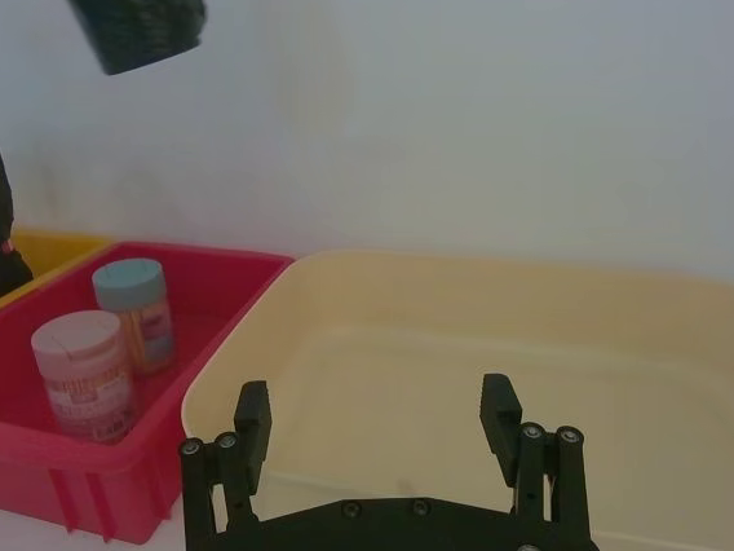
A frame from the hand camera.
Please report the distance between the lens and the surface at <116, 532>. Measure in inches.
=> 11
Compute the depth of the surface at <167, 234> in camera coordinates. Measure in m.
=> 0.49
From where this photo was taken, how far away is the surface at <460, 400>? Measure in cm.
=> 38
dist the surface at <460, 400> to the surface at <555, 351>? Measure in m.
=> 0.10
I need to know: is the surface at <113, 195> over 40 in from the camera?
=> no
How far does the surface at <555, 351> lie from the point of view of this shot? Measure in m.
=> 0.43
